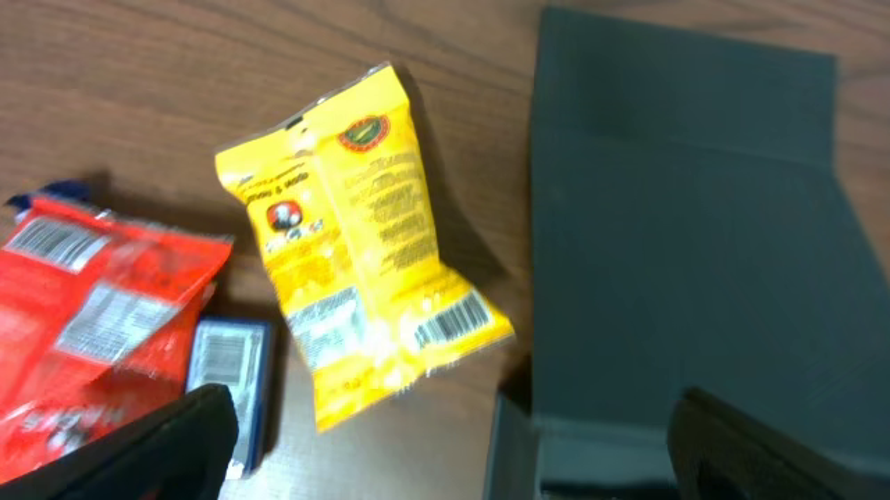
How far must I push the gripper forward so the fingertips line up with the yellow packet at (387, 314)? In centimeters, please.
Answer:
11.1 cm forward.
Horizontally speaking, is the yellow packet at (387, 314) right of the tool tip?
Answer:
no
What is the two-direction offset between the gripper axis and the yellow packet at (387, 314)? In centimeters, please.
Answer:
2.9 cm left, then 5.1 cm down.
